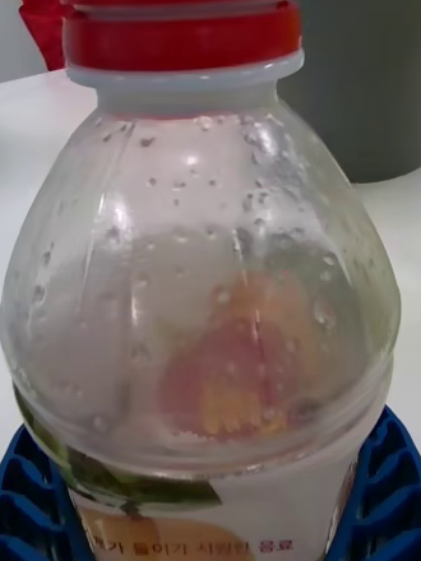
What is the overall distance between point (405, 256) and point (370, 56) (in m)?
0.154

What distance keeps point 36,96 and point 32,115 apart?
0.098m

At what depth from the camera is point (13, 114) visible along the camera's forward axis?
72.1cm

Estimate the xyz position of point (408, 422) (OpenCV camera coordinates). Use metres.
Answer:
(0.098, 0.070, 0.255)

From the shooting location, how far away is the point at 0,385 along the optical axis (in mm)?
306

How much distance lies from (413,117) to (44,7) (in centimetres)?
79.0

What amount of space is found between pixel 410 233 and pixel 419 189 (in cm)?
7.1

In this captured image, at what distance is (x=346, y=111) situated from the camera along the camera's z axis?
0.403m

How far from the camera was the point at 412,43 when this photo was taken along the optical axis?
1.192ft

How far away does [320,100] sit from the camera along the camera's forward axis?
1.328 ft

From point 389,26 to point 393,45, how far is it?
1.5cm

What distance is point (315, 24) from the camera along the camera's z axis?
36.3 cm

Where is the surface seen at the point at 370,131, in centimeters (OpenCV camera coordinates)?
(13.5, -12.5, 41.3)

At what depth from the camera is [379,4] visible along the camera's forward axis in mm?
339

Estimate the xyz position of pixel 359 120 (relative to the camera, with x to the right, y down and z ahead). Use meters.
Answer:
(0.124, -0.133, 0.407)

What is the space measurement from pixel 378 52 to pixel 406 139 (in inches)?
3.47

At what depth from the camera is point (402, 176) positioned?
448 millimetres

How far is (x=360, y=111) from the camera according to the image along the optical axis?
40.0 cm
